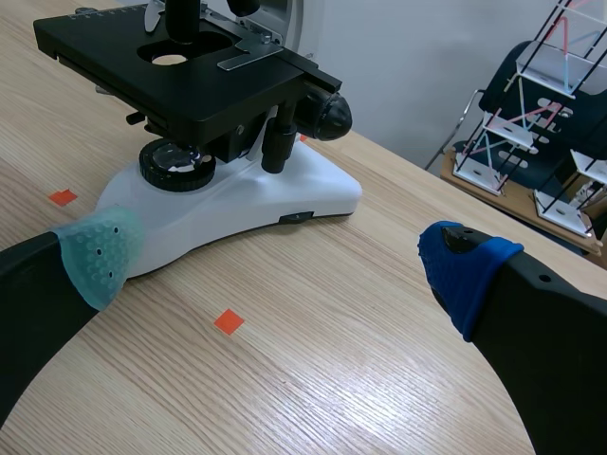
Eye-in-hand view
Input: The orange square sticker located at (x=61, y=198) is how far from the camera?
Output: Approximately 37.0 centimeters.
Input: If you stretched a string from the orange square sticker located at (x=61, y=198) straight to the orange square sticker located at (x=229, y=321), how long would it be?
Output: Approximately 21.6 centimeters.
